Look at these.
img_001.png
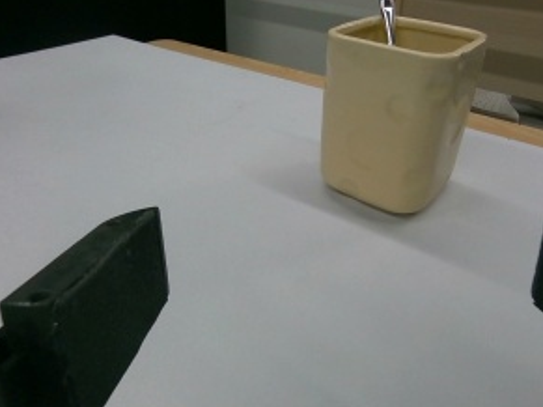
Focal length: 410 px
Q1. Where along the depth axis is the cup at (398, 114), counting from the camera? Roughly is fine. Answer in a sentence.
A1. That's 9 inches.

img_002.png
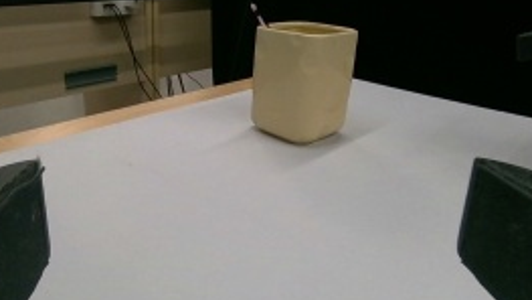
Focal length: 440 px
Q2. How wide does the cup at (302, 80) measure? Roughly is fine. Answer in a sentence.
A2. My estimate is 4 inches.

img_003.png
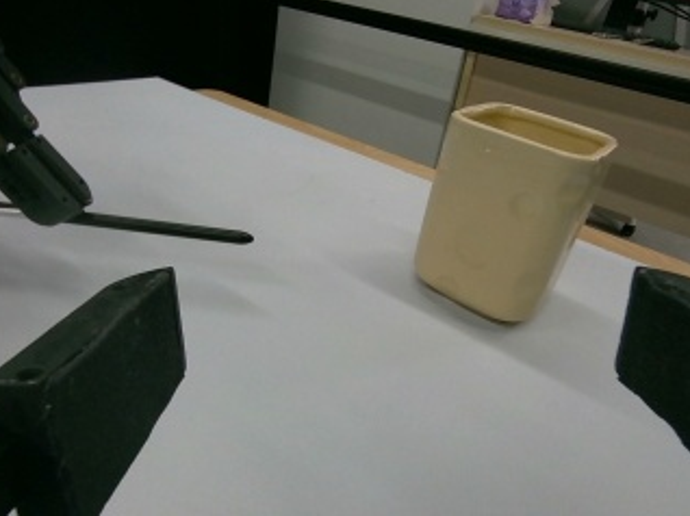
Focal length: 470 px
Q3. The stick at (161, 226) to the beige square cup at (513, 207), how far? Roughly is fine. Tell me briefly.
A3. Best guess: 7 inches.

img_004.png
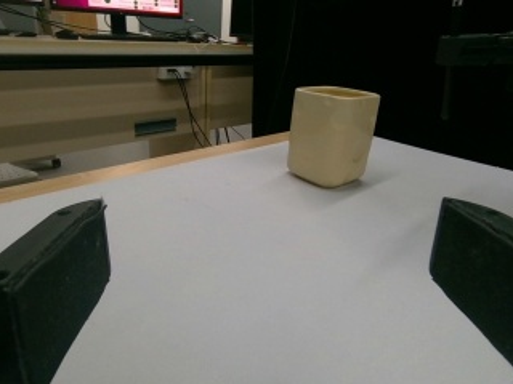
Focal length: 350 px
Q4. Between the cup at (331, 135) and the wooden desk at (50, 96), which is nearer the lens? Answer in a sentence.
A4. Pretty sure it's the cup.

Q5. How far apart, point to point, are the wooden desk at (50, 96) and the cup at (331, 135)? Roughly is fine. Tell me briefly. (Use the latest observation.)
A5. Roughly 47 inches in a straight line.

